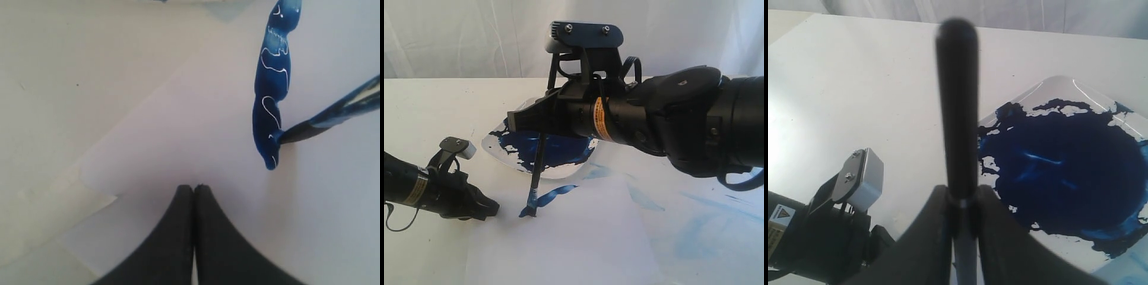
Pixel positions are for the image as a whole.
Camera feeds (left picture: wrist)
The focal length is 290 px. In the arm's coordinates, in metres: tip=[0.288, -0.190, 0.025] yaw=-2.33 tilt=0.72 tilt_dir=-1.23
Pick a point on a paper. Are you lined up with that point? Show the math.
Paper: at (202, 119)
Where the gripper would land if it went straight down: (180, 207)
Gap right in the picture ≈ 0.012 m
Gap up in the picture ≈ 0.044 m
Picture right, in the arm's axes = (cos(yaw), sin(yaw)) = (cos(-2.33), sin(-2.33)) = (-0.688, -0.725)
Picture up, in the arm's axes = (-sin(yaw), cos(yaw)) = (0.725, -0.688)
Move = gap right × picture right + gap up × picture up = 0.012 × (-0.688, -0.725) + 0.044 × (0.725, -0.688) = (0.024, -0.039) m
New position = tip + move = (0.288, -0.190) + (0.024, -0.039) = (0.312, -0.229) m
Length of the move = √(0.024² + (-0.039)²) = 0.046 m
Lined up (within 0.02 m)? 0.046 ≥ 0.02, so no
